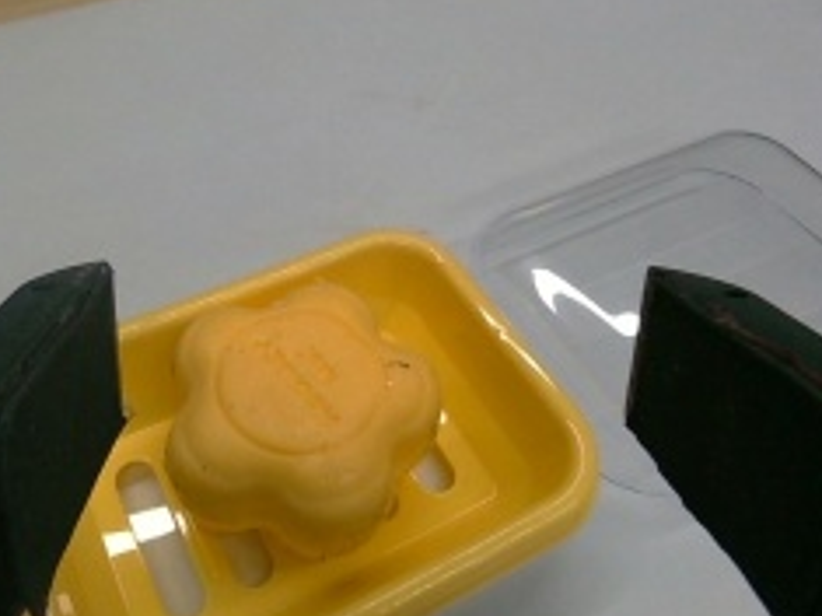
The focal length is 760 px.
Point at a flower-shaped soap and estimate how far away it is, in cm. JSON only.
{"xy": [309, 418], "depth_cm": 16.5}
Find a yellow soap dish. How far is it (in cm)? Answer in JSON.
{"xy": [183, 607], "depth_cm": 17.7}
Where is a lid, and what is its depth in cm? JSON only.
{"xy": [725, 211], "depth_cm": 27.3}
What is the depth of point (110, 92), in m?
0.30
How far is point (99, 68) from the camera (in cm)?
31.3
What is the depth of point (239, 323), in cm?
18.1
